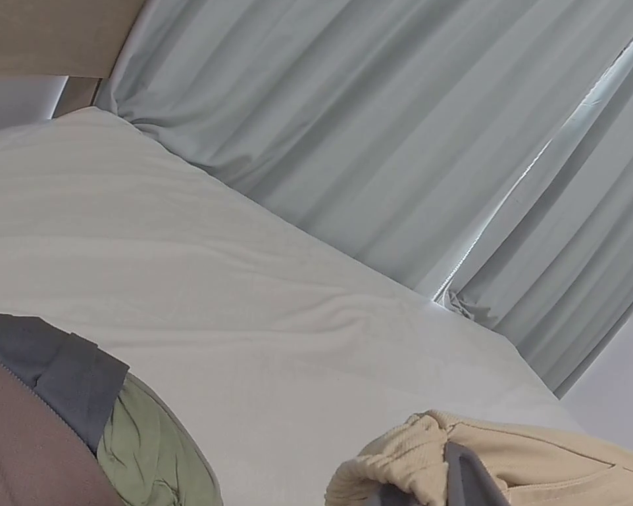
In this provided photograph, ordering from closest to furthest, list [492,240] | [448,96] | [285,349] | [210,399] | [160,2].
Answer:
[210,399]
[285,349]
[160,2]
[448,96]
[492,240]

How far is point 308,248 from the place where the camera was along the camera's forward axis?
106.7cm

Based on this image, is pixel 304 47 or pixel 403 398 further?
pixel 304 47

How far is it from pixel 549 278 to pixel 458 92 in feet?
3.495

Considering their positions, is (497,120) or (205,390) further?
(497,120)

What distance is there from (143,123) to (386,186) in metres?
0.818

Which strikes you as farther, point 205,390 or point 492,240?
point 492,240

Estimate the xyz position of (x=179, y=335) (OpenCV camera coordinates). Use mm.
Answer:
(-185, 105, 453)

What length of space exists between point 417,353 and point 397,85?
83.3 centimetres

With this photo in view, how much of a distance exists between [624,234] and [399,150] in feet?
4.423

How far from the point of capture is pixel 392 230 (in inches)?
49.80

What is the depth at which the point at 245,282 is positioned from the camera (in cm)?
66.9

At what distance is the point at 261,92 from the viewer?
1032 millimetres

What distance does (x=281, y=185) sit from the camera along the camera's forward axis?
1.155 m

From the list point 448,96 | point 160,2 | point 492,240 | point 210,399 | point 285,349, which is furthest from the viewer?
point 492,240

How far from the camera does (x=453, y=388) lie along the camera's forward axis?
0.738 metres

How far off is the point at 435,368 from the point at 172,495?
69.4 centimetres

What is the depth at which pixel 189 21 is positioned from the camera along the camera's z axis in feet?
3.006

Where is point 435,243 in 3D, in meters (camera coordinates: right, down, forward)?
(0.467, -0.041, 1.297)

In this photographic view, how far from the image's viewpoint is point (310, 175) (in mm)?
1154

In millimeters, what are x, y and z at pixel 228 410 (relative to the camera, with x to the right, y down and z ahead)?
(-112, 182, 393)

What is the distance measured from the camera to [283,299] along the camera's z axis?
2.287 feet

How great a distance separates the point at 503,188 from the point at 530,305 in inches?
28.53
